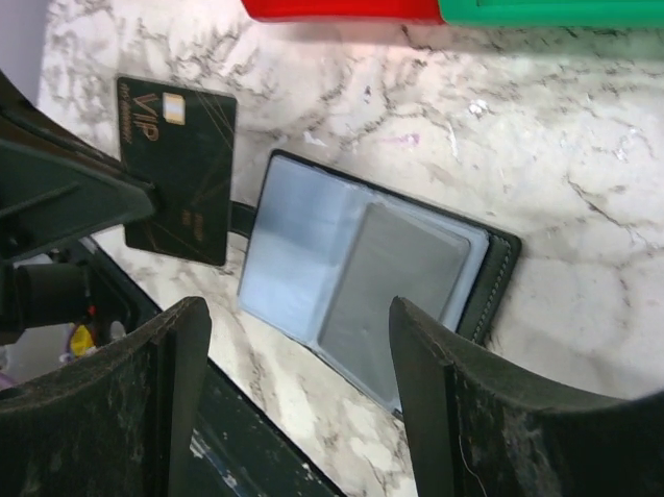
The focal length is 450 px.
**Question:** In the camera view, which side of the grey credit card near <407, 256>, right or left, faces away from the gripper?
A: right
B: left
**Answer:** A

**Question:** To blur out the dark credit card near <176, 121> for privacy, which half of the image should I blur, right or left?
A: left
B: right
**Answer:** A

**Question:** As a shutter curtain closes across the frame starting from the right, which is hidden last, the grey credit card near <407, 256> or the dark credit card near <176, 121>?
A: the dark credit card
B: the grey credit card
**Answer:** A

